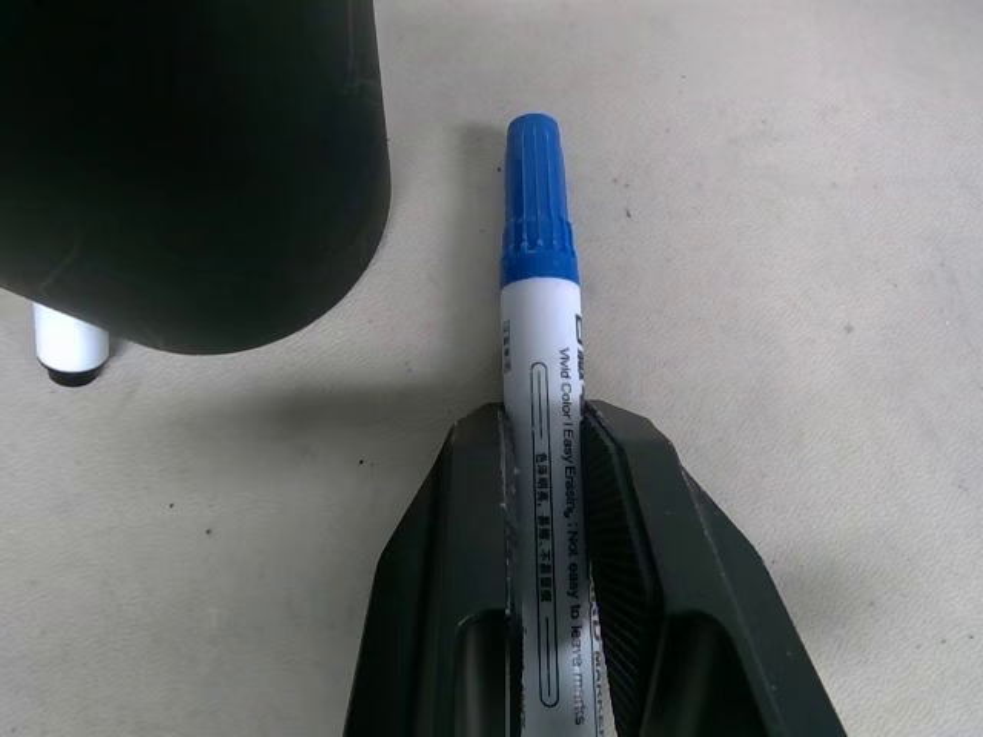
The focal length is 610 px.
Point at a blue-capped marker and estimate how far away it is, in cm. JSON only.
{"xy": [536, 232], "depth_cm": 10.1}
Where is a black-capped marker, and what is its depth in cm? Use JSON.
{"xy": [71, 343], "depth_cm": 9.8}
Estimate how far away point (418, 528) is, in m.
0.071
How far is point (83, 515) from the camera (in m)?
0.096
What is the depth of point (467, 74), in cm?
13.2
